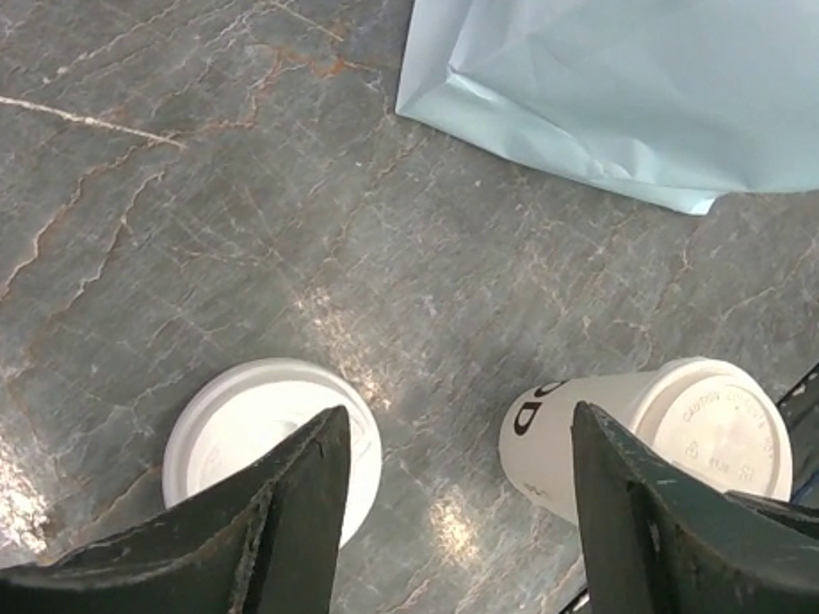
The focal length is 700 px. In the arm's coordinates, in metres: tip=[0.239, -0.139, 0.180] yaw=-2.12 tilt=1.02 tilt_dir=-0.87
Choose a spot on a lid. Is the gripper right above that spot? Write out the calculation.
Lid: pixel (262, 401)
Spot straight below the gripper: (285, 399)
Error right in the picture ≈ -0.014 m
Error up in the picture ≈ 0.000 m
Picture right, in the arm's axes = (cos(yaw), sin(yaw)) = (cos(-2.12), sin(-2.12)) = (-0.522, -0.853)
Picture up, in the arm's axes = (-sin(yaw), cos(yaw)) = (0.853, -0.522)
Move = error right × picture right + error up × picture up = -0.014 × (-0.522, -0.853) + 0.000 × (0.853, -0.522) = (0.007, 0.012) m
New position = tip + move = (0.239, -0.139) + (0.007, 0.012) = (0.246, -0.127) m
Length of the move = √(0.007² + 0.012²) = 0.014 m
Lined up (within 0.02 m)? 0.014 < 0.02, so yes
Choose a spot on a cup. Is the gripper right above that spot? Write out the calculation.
Cup: pixel (700, 412)
Spot straight below the gripper: (285, 399)
Error right in the picture ≈ 0.132 m
Error up in the picture ≈ -0.005 m
Picture right, in the arm's axes = (cos(yaw), sin(yaw)) = (cos(-2.12), sin(-2.12)) = (-0.522, -0.853)
Picture up, in the arm's axes = (-sin(yaw), cos(yaw)) = (0.853, -0.522)
Move = error right × picture right + error up × picture up = 0.132 × (-0.522, -0.853) + (-0.005) × (0.853, -0.522) = (-0.073, -0.110) m
New position = tip + move = (0.239, -0.139) + (-0.073, -0.110) = (0.166, -0.249) m
Length of the move = √((-0.073)² + (-0.110)²) = 0.132 m
Lined up (within 0.02 m)? 0.132 ≥ 0.02, so no
